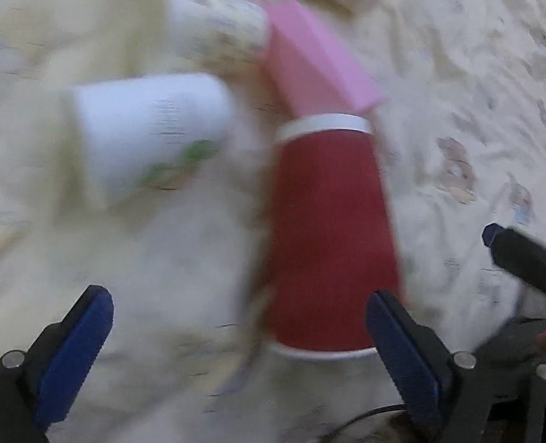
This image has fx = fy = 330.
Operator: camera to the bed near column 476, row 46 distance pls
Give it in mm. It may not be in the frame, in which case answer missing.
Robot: 342 mm
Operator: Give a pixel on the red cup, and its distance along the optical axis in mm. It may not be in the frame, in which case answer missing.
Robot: column 330, row 233, 178 mm
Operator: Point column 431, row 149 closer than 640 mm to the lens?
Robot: yes
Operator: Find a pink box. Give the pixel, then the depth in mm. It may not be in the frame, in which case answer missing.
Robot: column 316, row 66, 197 mm
